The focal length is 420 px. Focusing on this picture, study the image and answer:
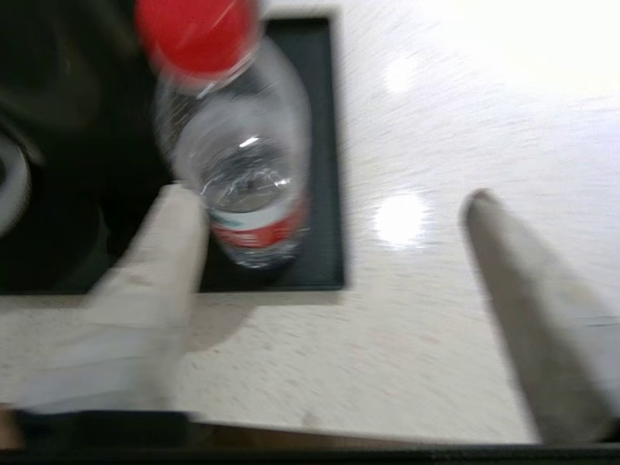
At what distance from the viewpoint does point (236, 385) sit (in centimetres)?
28.6

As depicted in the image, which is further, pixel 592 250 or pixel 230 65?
pixel 592 250

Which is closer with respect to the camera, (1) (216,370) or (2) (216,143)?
(2) (216,143)

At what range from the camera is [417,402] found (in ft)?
0.926

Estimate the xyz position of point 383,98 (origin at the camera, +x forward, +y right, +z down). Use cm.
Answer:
(36.2, 6.4, -11.6)

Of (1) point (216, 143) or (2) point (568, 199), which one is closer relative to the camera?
(1) point (216, 143)

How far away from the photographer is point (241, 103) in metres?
0.155

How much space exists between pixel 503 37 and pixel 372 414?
1.144 feet

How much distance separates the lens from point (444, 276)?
1.017 feet

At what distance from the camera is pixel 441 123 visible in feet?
1.159

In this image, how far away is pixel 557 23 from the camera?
38.9 centimetres

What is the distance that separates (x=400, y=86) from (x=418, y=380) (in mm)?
244

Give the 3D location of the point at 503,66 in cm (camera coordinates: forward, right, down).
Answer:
(37.3, 17.3, -14.9)

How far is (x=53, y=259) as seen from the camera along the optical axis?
0.313 m

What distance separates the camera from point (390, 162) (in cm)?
34.1

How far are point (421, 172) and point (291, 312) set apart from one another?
15.3 centimetres

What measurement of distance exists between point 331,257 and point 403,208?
71 millimetres

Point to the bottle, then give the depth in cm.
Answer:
(248, 186), 18.5 cm
